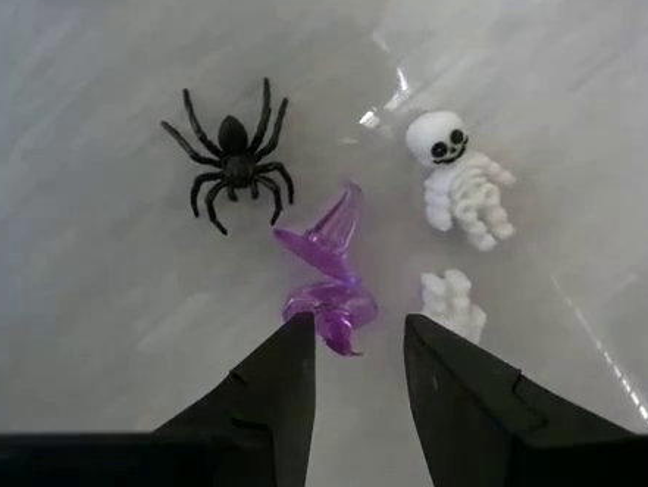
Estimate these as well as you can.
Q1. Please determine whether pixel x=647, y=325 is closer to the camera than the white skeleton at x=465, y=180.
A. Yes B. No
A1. B

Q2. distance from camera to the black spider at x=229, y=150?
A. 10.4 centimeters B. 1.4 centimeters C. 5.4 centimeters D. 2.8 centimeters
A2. A

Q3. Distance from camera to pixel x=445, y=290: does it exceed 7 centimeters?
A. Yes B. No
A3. A

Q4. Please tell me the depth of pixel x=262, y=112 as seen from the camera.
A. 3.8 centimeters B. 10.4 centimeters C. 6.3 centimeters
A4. B

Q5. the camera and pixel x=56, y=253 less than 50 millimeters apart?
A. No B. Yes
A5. A

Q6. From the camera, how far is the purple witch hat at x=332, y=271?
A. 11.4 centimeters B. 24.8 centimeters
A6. A

